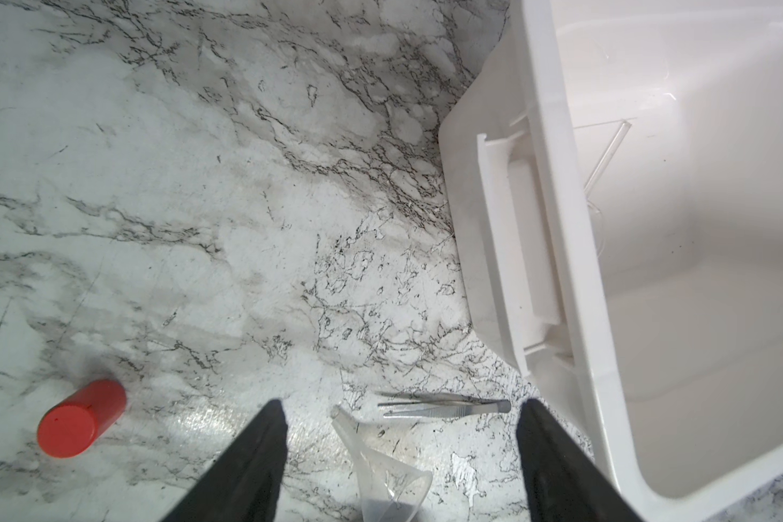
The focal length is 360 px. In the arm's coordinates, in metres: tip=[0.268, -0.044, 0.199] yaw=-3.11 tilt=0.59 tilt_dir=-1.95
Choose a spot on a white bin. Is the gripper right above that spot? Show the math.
White bin: pixel (691, 68)
Spot straight below the gripper: (330, 304)
Error right in the image ≈ 0.331 m
Error up in the image ≈ 0.201 m
Image right, in the arm's axes = (cos(yaw), sin(yaw)) = (cos(-3.11), sin(-3.11)) = (-1.000, -0.032)
Image up, in the arm's axes = (-sin(yaw), cos(yaw)) = (0.032, -1.000)
Move = error right * image right + error up * image up = 0.331 * (-1.000, -0.032) + 0.201 * (0.032, -1.000) = (-0.325, -0.212) m
Goal = tip + move = (0.268, -0.044) + (-0.325, -0.212) = (-0.057, -0.256) m
Length of the move = sqrt((-0.325)^2 + (-0.212)^2) = 0.388 m
Lined up (within 0.02 m)? 0.388 >= 0.02, so no
